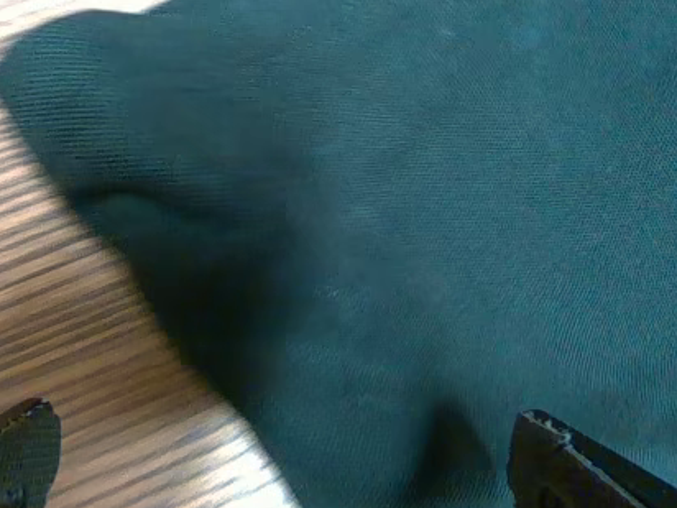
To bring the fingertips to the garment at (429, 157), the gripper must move 3.6 centimetres to the right, 3.3 centimetres up and 5.8 centimetres forward.
